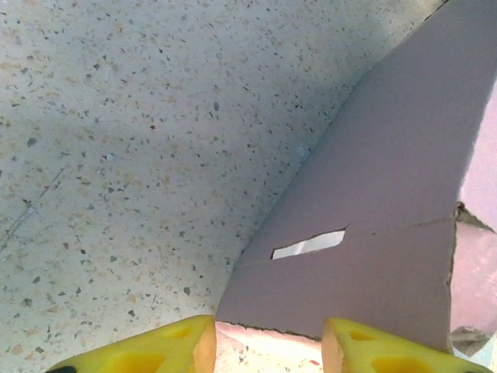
Tell me if the tool tip is pointed at the paper box at (425, 171) with no more than 0.03 meters of miss. (Y/N)
N
How far back from the lens is the paper box at (425, 171)? I need it in meters. No need to be exact. Reply in plain English.
Roughly 0.10 meters from the viewpoint.
